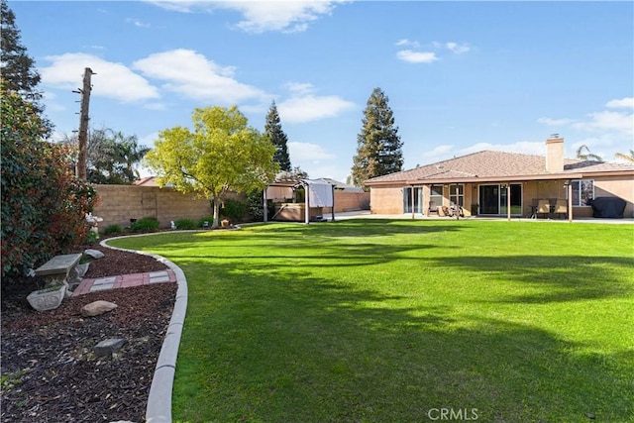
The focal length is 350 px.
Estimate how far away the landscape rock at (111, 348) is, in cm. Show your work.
Endpoints: (93, 348), (125, 342)
Physical span ~ 29.4 cm
Span in the image = sqrt((125 - 93)**2 + (348 - 342)**2) = 33 px
Distance from the camera = focal length * physical span / span in the image = 350 * 29.4 / 33 = 311.8 cm
